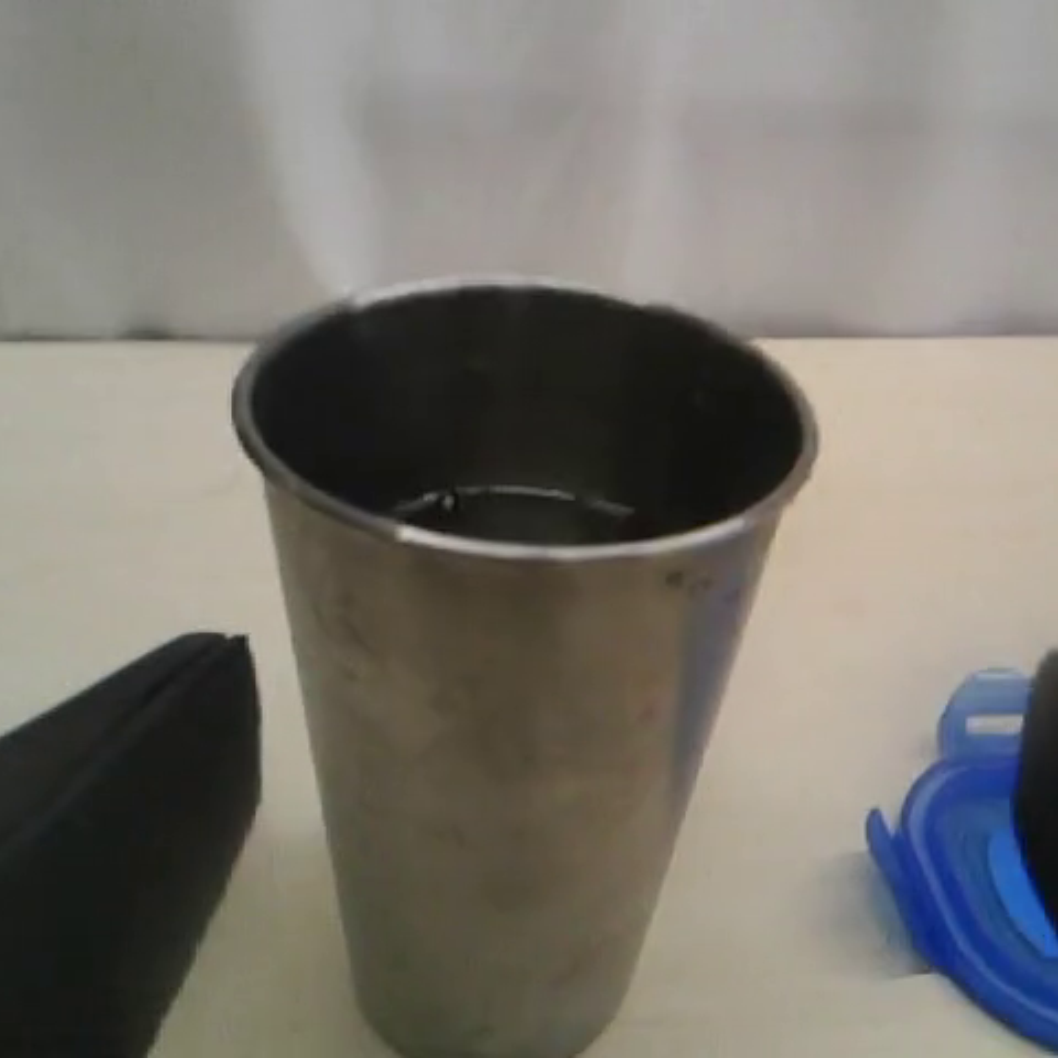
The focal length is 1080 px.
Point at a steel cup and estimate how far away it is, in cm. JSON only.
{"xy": [492, 772], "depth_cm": 16.1}
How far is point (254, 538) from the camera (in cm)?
36.9
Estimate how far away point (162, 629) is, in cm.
32.6
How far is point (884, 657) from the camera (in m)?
0.353
